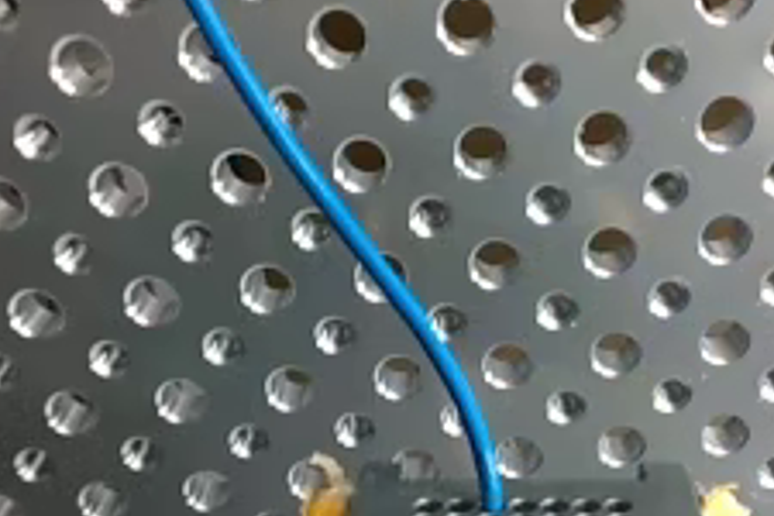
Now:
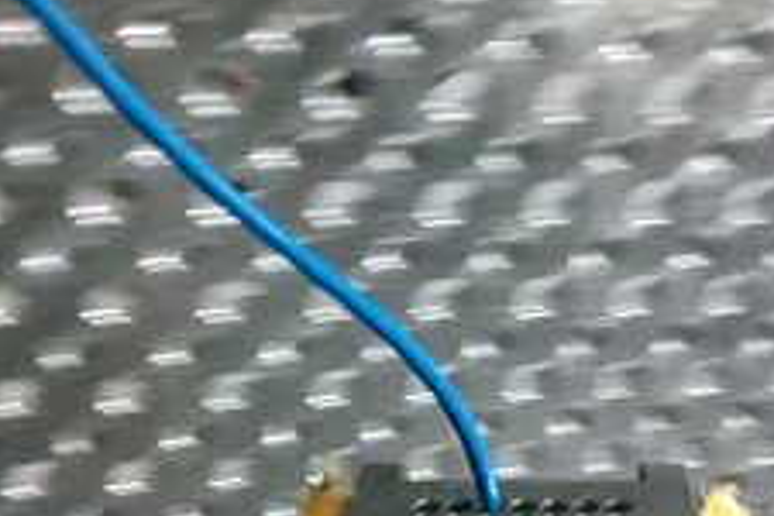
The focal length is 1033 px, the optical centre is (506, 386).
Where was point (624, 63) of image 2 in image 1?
out of view
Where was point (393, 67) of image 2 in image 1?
out of view
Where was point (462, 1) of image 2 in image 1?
out of view
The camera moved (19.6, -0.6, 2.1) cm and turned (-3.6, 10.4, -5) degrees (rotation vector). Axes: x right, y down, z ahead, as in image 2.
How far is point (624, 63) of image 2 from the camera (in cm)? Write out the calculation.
In image 1: out of view, so can't triangulate
Depth by eye ≈ 18.2 cm
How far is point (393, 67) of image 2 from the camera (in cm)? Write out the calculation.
In image 1: out of view, so can't triangulate
Depth by eye ≈ 17.7 cm
